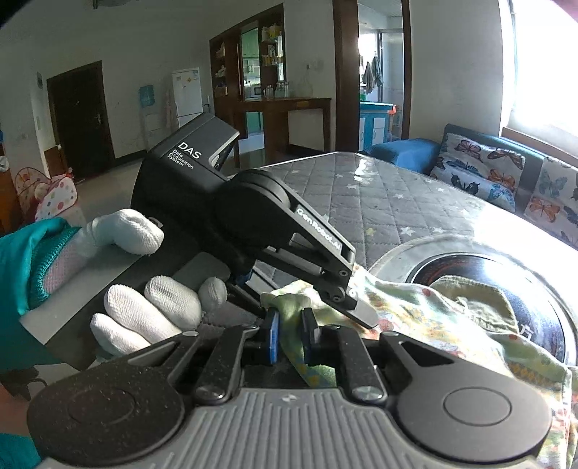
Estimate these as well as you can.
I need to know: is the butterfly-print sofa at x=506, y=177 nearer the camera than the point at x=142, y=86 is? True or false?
True.
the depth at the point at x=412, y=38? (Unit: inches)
59.1 inches.
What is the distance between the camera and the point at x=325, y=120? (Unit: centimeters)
269.6 centimeters.
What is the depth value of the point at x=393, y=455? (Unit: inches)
1.4 inches.
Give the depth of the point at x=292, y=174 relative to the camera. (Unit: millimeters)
615 millimeters.
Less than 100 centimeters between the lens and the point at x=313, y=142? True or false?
False.
